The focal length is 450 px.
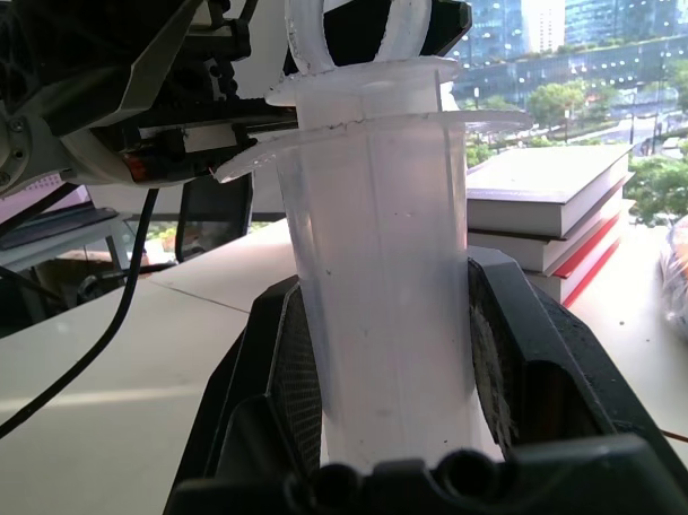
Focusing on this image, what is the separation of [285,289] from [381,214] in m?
0.027

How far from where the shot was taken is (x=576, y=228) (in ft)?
1.464

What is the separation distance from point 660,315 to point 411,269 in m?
0.435

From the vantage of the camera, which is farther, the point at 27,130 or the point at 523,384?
the point at 27,130

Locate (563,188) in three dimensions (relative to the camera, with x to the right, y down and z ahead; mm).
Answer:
(227, -72, 464)

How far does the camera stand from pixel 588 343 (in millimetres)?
63

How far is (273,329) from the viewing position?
7.8 cm

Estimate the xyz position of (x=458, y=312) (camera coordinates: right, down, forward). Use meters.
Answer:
(0.022, 0.010, 0.085)

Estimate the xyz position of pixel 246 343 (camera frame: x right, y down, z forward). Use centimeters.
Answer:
(-1.6, 1.5, 7.5)

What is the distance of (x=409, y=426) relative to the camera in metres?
0.089

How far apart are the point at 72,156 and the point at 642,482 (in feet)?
0.748

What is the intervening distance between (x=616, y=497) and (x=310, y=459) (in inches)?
1.84

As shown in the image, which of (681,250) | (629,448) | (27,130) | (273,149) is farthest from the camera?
(681,250)

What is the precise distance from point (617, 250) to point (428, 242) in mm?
568

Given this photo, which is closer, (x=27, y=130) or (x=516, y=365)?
(x=516, y=365)

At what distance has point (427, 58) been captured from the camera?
0.246 ft

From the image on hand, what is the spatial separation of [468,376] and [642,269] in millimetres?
516

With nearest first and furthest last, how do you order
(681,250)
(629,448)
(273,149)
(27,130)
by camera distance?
(629,448) → (273,149) → (27,130) → (681,250)

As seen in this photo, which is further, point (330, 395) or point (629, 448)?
point (330, 395)

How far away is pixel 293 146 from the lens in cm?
7.7

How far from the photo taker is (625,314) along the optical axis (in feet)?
1.371

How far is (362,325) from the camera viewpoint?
8.3 cm

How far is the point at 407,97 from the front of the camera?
75mm
